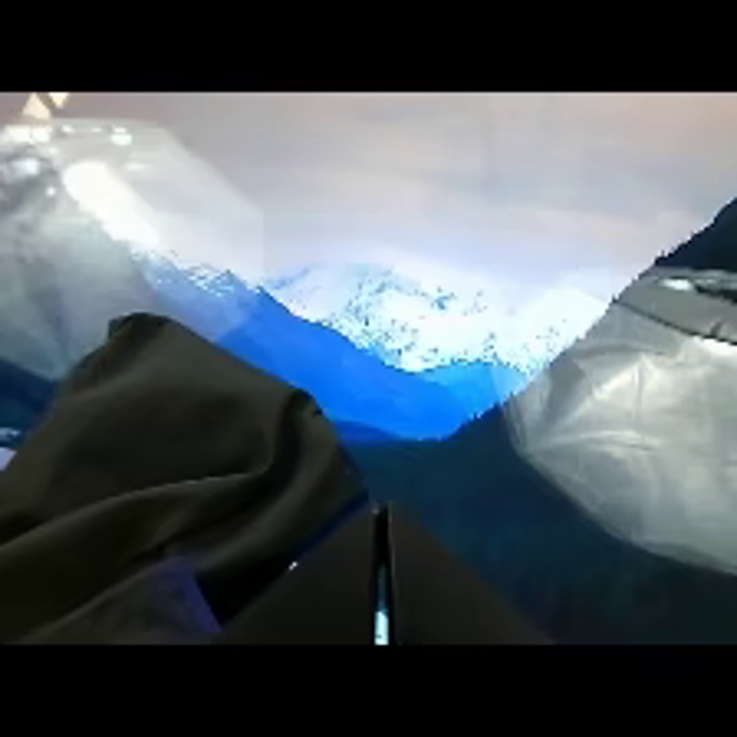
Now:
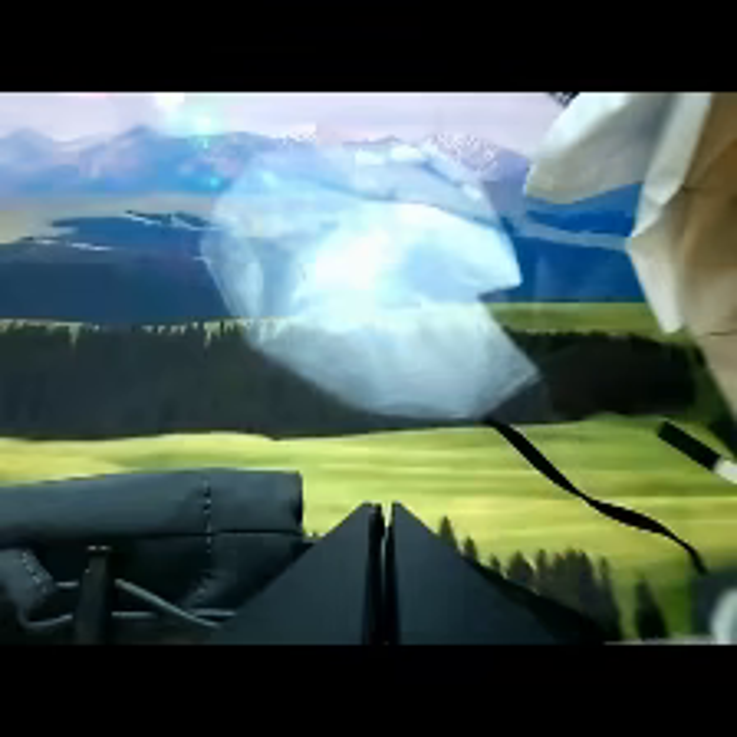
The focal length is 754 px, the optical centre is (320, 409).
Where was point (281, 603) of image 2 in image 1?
on the gripper
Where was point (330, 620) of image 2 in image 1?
on the gripper
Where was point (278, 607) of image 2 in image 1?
on the gripper
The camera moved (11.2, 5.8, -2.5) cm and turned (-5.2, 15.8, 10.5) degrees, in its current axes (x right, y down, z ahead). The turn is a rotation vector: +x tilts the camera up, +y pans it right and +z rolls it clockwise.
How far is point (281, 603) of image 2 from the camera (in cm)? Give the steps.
In image 1: it moves with the camera, so can't triangulate
Depth ≈ 11.5 cm
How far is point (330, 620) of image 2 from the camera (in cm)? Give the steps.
In image 1: it moves with the camera, so can't triangulate
Depth ≈ 11.0 cm
